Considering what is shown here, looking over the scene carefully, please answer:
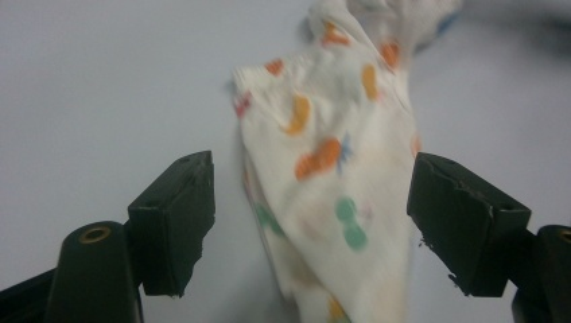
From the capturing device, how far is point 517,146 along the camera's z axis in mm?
232

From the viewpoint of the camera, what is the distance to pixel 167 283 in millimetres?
70

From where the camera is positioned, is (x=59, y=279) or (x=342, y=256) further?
(x=342, y=256)

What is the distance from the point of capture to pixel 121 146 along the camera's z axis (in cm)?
19.8

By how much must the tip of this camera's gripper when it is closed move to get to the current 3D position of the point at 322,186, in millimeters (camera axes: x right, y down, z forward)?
(15, 10, 83)

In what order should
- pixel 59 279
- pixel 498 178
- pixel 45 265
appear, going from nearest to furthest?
pixel 59 279
pixel 45 265
pixel 498 178

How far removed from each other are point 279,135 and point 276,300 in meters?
0.110

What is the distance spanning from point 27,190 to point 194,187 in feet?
0.536

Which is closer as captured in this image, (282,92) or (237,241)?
(237,241)

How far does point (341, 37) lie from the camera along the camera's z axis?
24.4 cm

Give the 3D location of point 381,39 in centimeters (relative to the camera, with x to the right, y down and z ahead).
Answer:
(8.8, -11.0, 26.2)

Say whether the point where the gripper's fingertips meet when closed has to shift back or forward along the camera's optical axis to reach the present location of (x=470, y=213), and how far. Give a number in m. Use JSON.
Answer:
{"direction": "back", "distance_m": 0.039}

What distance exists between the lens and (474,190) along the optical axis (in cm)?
7.4

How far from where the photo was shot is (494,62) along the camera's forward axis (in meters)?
0.284

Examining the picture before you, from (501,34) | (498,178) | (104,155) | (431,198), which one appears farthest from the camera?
(501,34)

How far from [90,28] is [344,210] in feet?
0.872

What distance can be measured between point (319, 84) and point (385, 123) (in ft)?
0.197

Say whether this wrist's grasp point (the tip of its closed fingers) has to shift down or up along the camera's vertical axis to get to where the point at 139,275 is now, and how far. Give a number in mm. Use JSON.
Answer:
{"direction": "down", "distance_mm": 21}

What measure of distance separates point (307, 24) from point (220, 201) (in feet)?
0.654

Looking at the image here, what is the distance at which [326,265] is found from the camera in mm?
170

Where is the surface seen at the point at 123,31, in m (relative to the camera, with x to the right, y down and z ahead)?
(-0.143, -0.115, 0.257)

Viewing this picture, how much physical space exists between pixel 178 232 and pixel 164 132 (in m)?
0.151

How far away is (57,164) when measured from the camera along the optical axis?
187mm

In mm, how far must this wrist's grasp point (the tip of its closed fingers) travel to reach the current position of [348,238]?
84

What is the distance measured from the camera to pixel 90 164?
189mm

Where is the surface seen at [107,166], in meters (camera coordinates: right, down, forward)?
(-0.116, 0.003, 0.189)

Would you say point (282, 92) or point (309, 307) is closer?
point (309, 307)
